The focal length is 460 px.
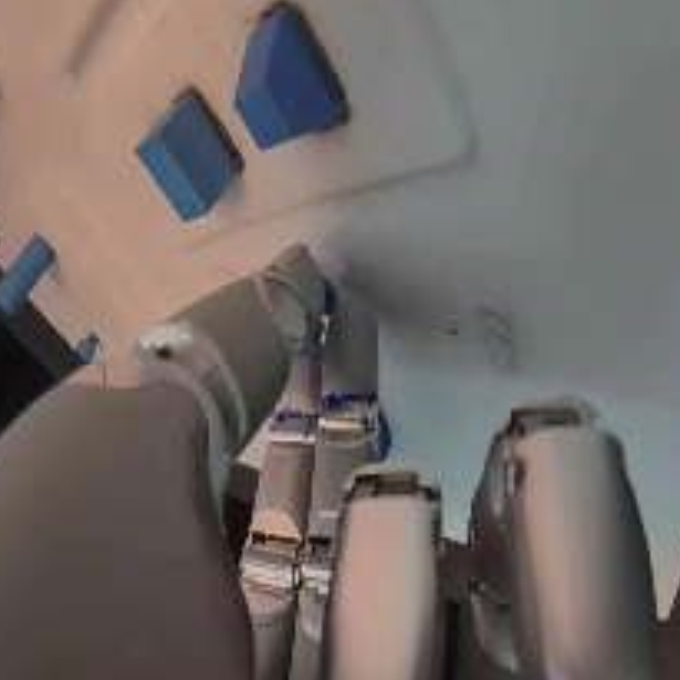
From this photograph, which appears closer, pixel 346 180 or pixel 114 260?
pixel 346 180

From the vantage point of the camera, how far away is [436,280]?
12.8 cm

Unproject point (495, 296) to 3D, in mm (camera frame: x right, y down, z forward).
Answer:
(41, -10, 121)

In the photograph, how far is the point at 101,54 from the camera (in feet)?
0.409

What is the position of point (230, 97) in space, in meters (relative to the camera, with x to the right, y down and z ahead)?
(-0.024, -0.049, 0.107)

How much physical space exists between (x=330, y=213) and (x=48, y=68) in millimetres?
106

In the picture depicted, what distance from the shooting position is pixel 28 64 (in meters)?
0.137

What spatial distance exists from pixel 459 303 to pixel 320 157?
0.049 m

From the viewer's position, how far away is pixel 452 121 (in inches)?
3.61

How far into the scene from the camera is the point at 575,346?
11.6cm

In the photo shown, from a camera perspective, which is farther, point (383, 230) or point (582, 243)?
point (383, 230)

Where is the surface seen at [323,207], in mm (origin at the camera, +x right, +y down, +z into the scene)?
(-4, -30, 130)

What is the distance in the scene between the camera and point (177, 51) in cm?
10.3

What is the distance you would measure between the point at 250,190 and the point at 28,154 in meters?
0.136

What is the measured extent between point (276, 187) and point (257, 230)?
0.098 ft

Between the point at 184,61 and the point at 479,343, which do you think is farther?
the point at 479,343

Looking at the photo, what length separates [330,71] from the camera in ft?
0.305

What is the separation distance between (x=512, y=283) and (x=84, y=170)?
0.538 ft

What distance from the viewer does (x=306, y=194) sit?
0.119 metres

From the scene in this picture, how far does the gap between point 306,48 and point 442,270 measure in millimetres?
58

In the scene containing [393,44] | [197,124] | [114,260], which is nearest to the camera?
[393,44]

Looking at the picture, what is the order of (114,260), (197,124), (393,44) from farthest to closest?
(114,260) > (197,124) > (393,44)

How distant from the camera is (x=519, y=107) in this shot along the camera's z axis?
8.8cm
